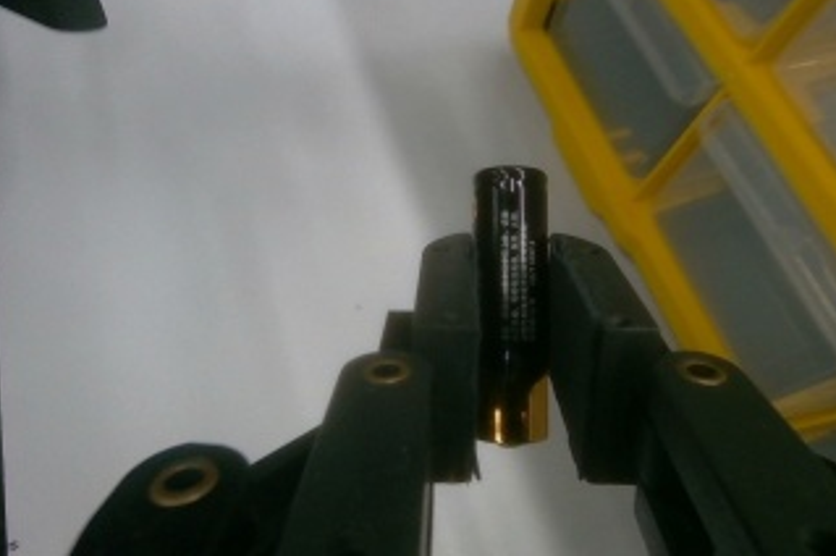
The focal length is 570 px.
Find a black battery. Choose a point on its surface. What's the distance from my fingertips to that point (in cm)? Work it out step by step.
Where the fingertips would meet: pixel (502, 285), depth ~ 11.2 cm
Black battery: pixel (507, 287), depth ~ 8.9 cm
Ahead = object depth - fingertip depth = 8.9 - 11.2 = -2.3 cm
Right of the fingertips ~ -0.1 cm
Down from the fingertips ~ -0.1 cm
Straight-line distance = sqrt(ahead**2 + right**2 + down**2) = sqrt((-2.3)**2 + (-0.1)**2 + (-0.1)**2) = 2.3 cm
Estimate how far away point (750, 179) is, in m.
0.207
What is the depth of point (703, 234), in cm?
25.7
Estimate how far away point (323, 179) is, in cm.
28.7
